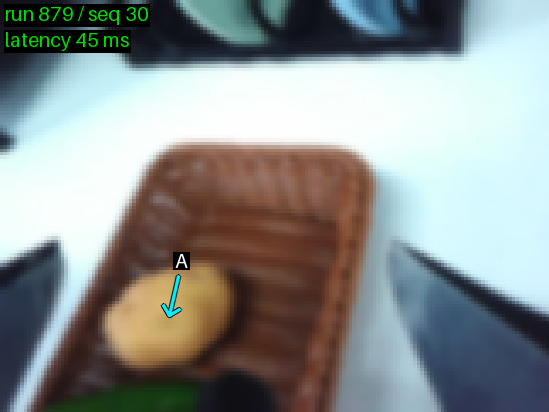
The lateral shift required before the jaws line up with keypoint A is 0.4 inches to the left.
